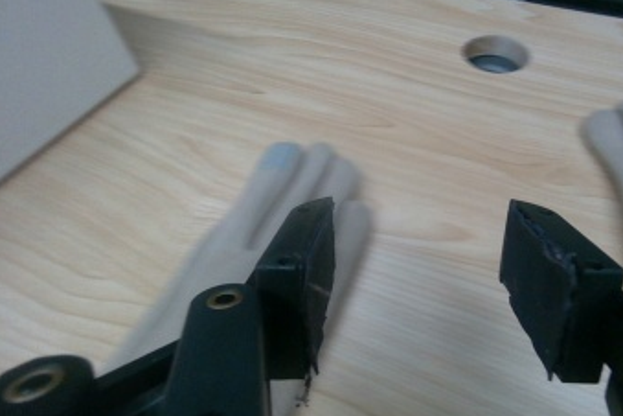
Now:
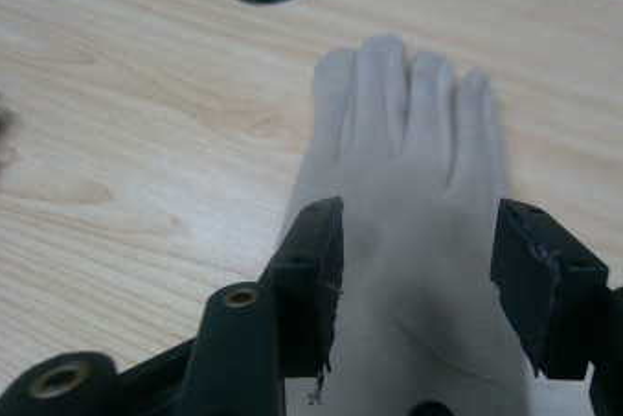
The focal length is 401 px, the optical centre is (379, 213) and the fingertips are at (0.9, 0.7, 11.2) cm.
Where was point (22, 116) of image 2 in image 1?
[364, 172]
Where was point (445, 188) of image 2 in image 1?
out of view
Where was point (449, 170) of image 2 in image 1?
out of view
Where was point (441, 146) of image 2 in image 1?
out of view
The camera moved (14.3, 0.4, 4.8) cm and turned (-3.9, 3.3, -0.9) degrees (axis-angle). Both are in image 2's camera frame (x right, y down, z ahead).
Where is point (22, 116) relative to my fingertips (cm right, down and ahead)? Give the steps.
In image 1: (364, 172)
Lens distortion: small
Corrected for the turn = (364, 172) rotated by (3.9, -3.3, 0.9) degrees = (341, 144)
Disparity in x = 341 - 22 = 319 px
Pixels from centre = 341 - 379 = -38 px
Depth = (focal length * move right - pixels from centre * move ahead) / disparity = (401 * 14.3 - (-38) * 4.8) / 319 = (5734.3 - (-182.4)) / 319 = 5916.7 / 319 = 18.5 cm
Right of the camera = (x - centre x) * depth / focal length = (22 - 379) * 18.5 / 401 = -16.5 cm
Down from the camera = (y - centre y) * depth / focal length = (116 - 213) * 18.5 / 401 = -4.5 cm
From the fingertips = (right, down, depth) - fingertips = (-16.5, -4.5, 18.5) - (0.9, 0.7, 11.2) = (-17.4, -5.2, 7.3) cm
If I closed now, would that point be between the fingertips? no
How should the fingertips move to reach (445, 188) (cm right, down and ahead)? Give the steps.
In image 1: out of view, so can't triangulate
Depth ≈ 14.9 cm
Right of the camera = (x - centre x) * depth / focal length = (445 - 379) * 14.9 / 401 = 2.5 cm
Down from the camera = (y - centre y) * depth / focal length = (188 - 213) * 14.9 / 401 = -0.9 cm
From the fingertips = (right, down, depth) - fingertips = (2.5, -0.9, 14.9) - (0.9, 0.7, 11.2) = (1.6, -1.6, 3.7) cm
If I closed now, would that point be between the fingertips? no
